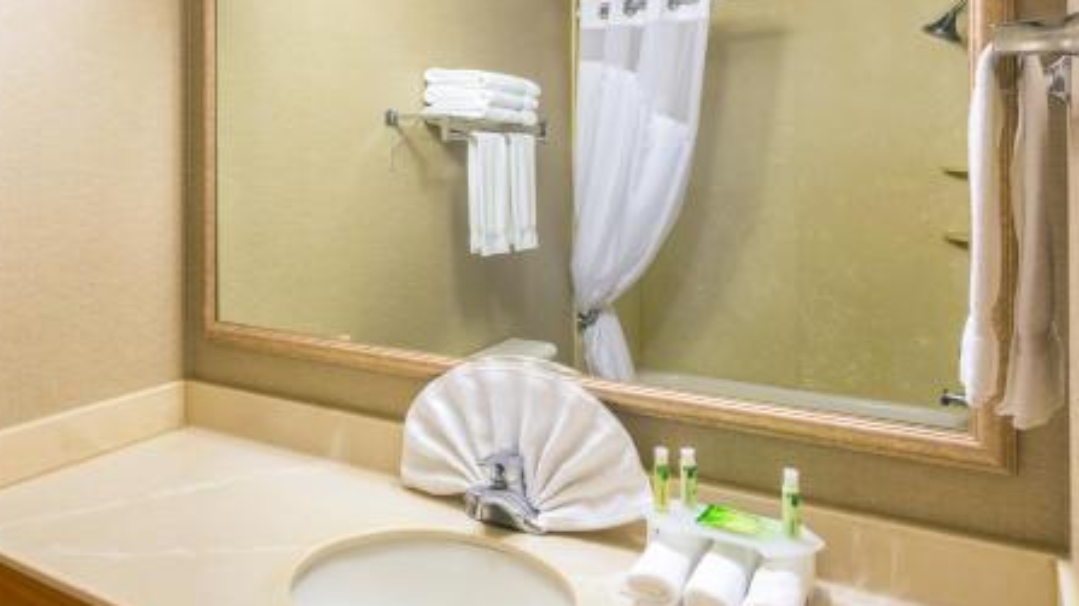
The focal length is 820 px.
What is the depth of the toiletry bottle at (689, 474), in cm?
107.9
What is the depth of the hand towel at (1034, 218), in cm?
78.3
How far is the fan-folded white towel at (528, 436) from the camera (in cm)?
124.7
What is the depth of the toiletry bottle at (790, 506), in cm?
99.9
